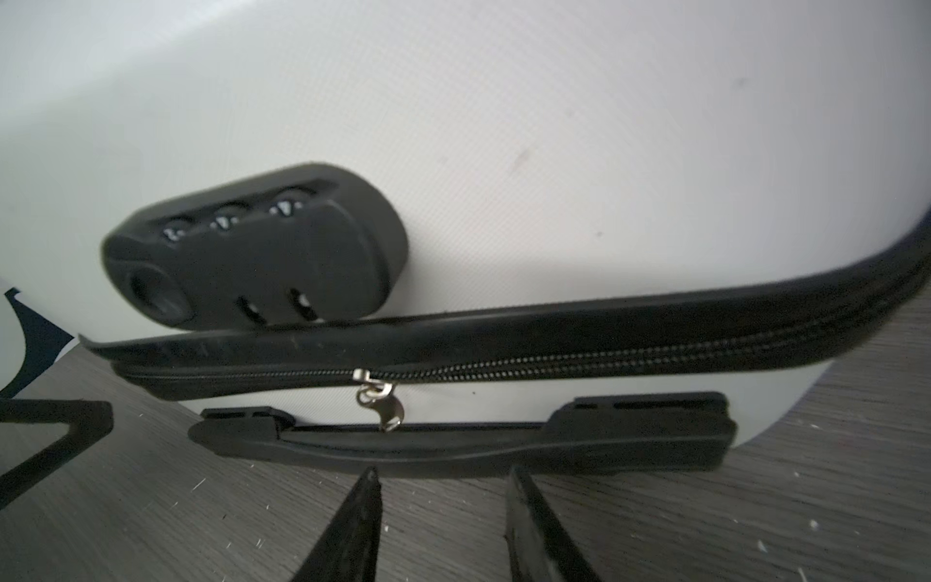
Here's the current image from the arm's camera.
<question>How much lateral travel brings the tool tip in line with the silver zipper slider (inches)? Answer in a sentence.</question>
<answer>Taken left-right from the claw, the silver zipper slider is located 1.0 inches to the left.</answer>
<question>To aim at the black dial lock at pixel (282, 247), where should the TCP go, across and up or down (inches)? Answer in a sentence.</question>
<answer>Depth aside, aligning with the black dial lock needs a move of 1.4 inches to the left and 2.5 inches up.</answer>
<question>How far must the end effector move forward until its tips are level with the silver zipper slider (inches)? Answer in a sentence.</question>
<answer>The forward offset of the silver zipper slider from the gripper's fingertips along the gripper's axis is 1.2 inches.</answer>
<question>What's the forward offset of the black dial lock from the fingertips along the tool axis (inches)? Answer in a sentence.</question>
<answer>Projected onto the approach axis, the distance from the fingertips to the black dial lock comes to 0.3 inches.</answer>
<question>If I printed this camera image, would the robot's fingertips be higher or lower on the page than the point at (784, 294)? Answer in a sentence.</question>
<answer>The robot's fingertips are lower in the camera image.</answer>
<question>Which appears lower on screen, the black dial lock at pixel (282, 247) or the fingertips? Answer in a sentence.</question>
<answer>In the picture, the fingertips appear lower than the black dial lock at pixel (282, 247).</answer>
